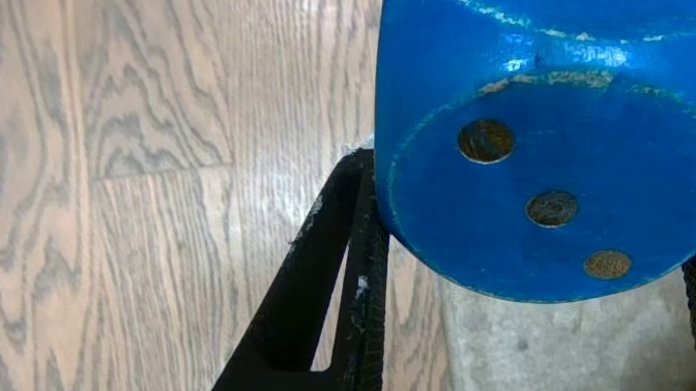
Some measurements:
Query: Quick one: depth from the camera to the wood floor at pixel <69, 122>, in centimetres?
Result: 63.8
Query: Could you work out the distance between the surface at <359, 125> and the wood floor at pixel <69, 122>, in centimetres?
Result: 25.3
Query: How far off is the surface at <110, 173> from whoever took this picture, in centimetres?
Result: 63.3
